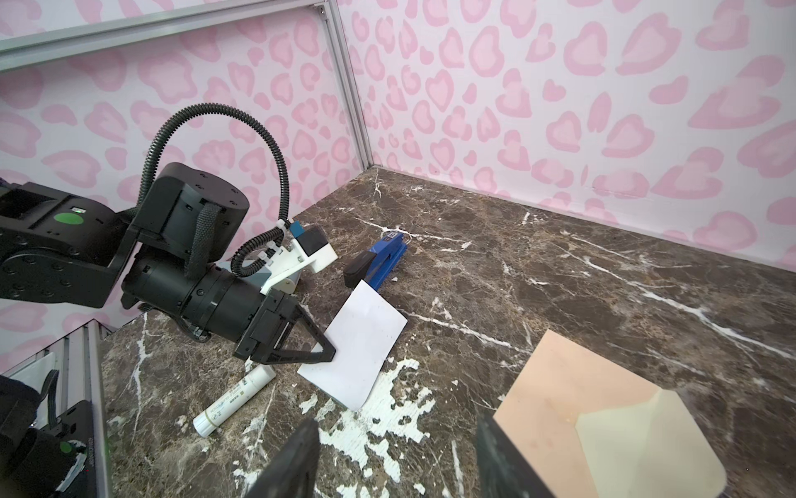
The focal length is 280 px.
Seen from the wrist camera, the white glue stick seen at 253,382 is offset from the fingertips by 18.1 centimetres left.
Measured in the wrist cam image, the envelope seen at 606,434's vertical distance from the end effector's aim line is 18.0 centimetres down.
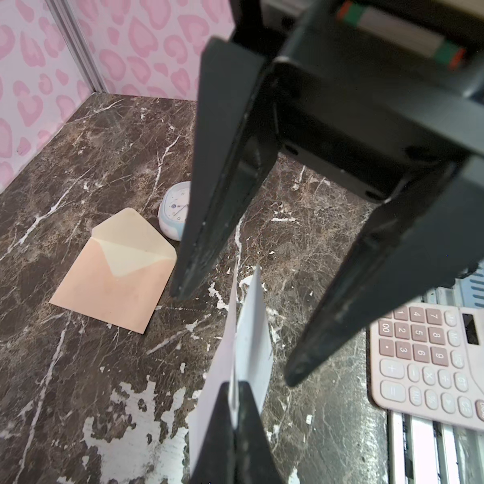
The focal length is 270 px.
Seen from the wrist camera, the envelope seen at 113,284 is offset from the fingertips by 17.5 centimetres left.
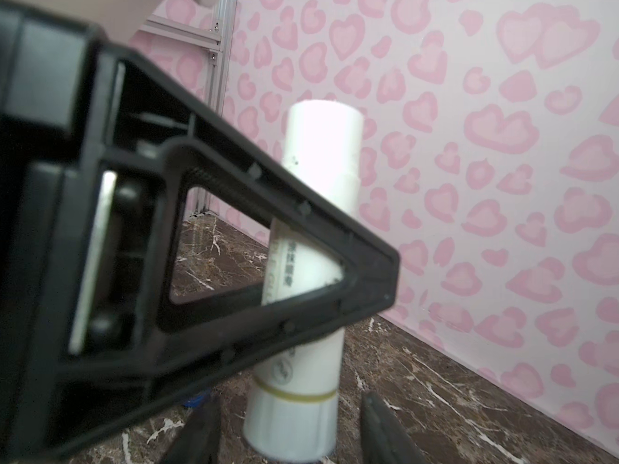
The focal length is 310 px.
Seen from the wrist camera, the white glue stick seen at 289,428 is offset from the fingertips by 0.1 centimetres right.
